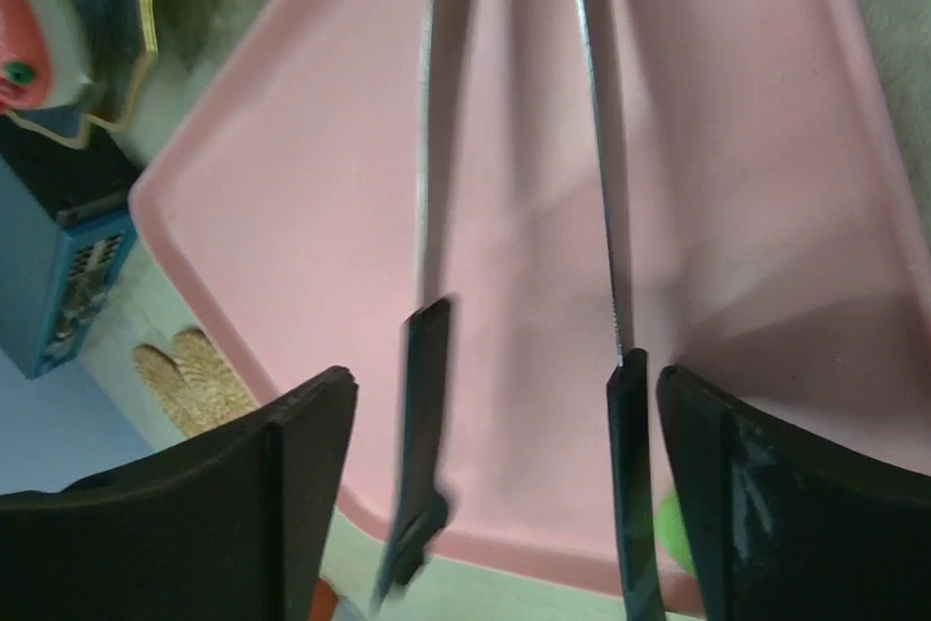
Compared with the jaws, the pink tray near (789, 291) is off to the right.
